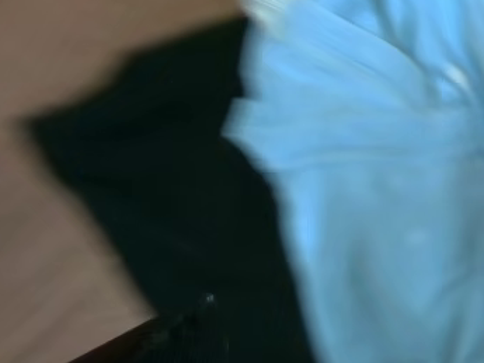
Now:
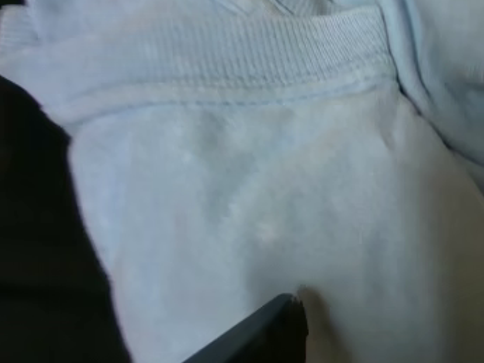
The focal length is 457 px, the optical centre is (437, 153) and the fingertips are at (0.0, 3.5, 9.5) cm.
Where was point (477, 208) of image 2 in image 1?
out of view
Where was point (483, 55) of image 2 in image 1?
out of view
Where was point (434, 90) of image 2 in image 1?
out of view
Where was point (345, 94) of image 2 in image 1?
[450, 158]
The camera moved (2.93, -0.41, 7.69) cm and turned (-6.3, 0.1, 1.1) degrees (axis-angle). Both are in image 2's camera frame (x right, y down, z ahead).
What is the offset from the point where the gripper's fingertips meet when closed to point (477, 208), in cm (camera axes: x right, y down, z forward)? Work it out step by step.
Match in image 1: out of view, so can't triangulate
Depth ≈ 10.9 cm
Right of the camera = (x − centre x) × depth / focal length = (477 − 437) × 10.9 / 457 = 1.0 cm
Down from the camera = (y − centre y) × depth / focal length = (208 − 153) × 10.9 / 457 = 1.3 cm
Offset = (right, down, depth) − fingertips = (1.0, 1.3, 10.9) − (0.0, 3.5, 9.5) = (1.0, -2.2, 1.4) cm
Would the fingertips close on that exact spot? no
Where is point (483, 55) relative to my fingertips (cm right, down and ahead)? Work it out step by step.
Match in image 1: out of view, so can't triangulate
Depth ≈ 11.6 cm
Right of the camera = (x − centre x) × depth / focal length = (483 − 437) × 11.6 / 457 = 1.2 cm
Down from the camera = (y − centre y) × depth / focal length = (55 − 153) × 11.6 / 457 = -2.5 cm
Offset = (right, down, depth) − fingertips = (1.2, -2.5, 11.6) − (0.0, 3.5, 9.5) = (1.2, -6.0, 2.1) cm
Would the fingertips close on that exact spot? no
